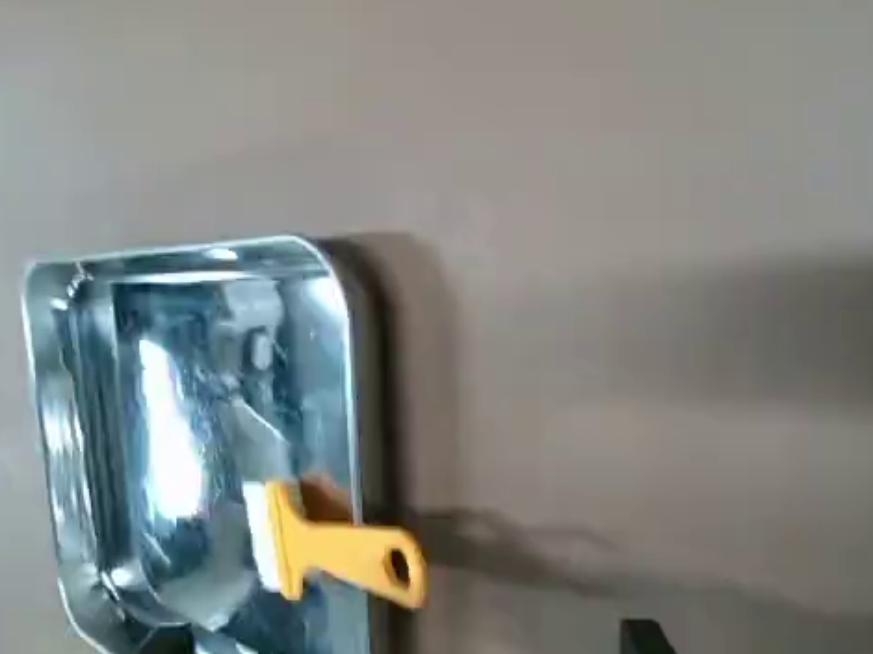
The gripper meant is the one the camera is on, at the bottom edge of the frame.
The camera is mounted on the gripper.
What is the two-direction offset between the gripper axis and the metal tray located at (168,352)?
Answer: 0.122 metres left, 0.044 metres up
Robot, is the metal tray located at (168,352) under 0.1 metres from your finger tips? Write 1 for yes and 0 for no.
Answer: 0
